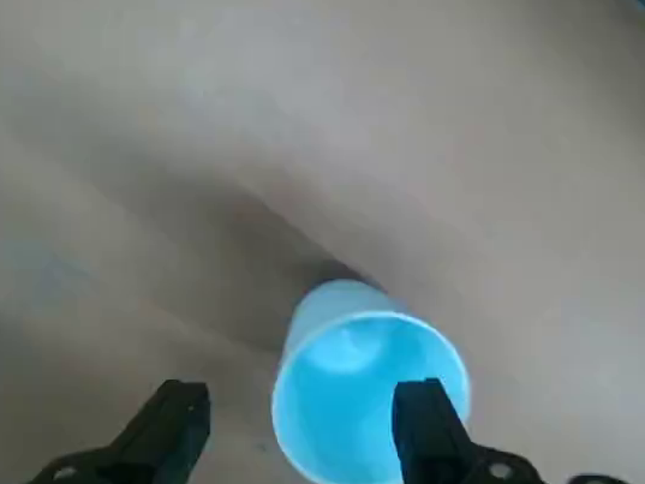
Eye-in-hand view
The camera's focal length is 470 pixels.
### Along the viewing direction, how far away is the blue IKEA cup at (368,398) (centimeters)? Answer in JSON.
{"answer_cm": 23.5}

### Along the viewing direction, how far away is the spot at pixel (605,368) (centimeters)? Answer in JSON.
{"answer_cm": 28.3}

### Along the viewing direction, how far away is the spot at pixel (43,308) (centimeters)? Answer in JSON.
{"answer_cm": 24.3}

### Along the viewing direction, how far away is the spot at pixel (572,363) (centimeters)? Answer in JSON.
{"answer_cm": 28.0}

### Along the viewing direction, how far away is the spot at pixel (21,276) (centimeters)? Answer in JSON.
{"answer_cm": 23.8}

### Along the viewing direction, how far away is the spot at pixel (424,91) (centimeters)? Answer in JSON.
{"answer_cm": 24.1}

